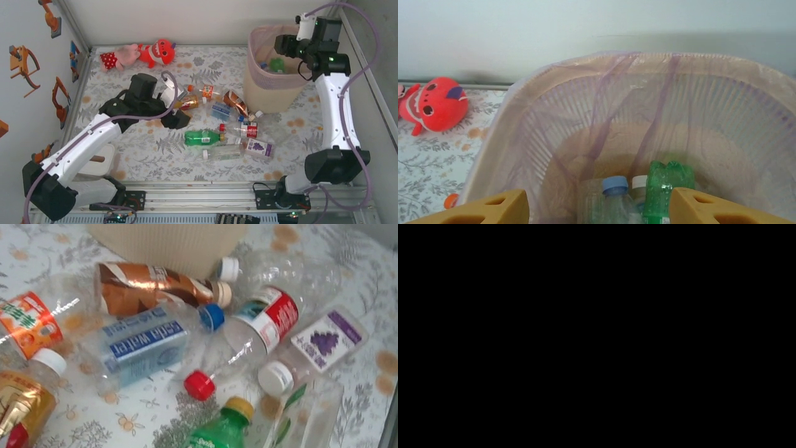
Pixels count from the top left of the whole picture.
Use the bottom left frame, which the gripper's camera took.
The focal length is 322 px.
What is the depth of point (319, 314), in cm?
41.5
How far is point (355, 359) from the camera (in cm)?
44.2
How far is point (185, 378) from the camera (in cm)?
36.9
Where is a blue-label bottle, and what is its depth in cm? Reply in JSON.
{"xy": [146, 350], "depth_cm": 31.2}
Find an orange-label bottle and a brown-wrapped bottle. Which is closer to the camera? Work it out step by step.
Orange-label bottle: pixel (27, 323), depth ≈ 30.0 cm
Brown-wrapped bottle: pixel (154, 287), depth ≈ 35.2 cm
Depths: 30.0 < 35.2
Answer: orange-label bottle
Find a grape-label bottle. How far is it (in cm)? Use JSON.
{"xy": [322, 342], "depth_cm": 38.6}
